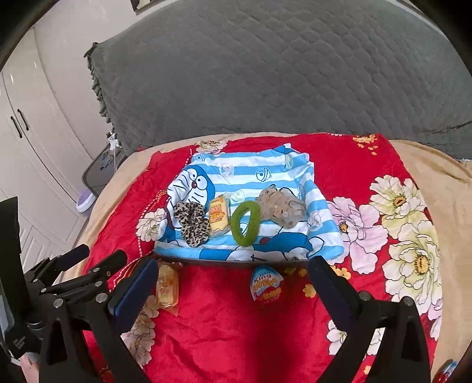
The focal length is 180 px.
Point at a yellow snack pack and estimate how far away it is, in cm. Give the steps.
Location: (219, 216)
Endpoints: (208, 215), (229, 215)
Size in the image = 229 - 208 = 21 px
Physical size ≈ 4.2 cm
Depth = focal length × physical size / size in the image = 180 × 4.2 / 21 = 36.0 cm
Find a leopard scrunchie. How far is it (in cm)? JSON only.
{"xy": [192, 222], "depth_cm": 35.8}
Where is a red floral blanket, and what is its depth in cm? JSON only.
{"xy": [224, 333], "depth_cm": 23.3}
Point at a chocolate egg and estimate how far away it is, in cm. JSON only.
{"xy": [266, 284], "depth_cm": 23.8}
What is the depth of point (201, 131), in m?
0.63
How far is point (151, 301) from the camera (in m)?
0.29
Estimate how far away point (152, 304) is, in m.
0.28
